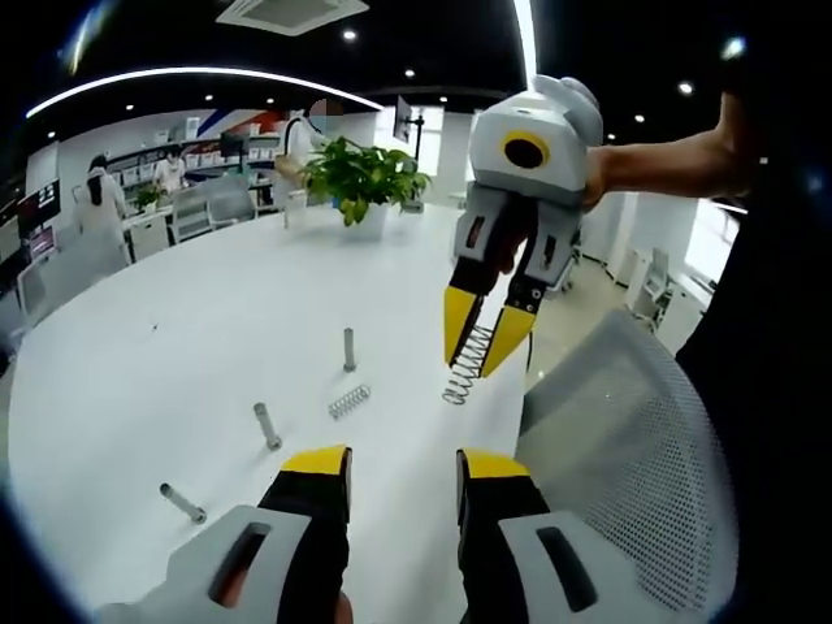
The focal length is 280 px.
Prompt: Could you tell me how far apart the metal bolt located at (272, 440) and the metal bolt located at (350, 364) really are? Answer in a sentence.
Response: I get 0.142 m.

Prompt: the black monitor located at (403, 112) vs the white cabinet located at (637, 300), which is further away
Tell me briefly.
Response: Probably the white cabinet.

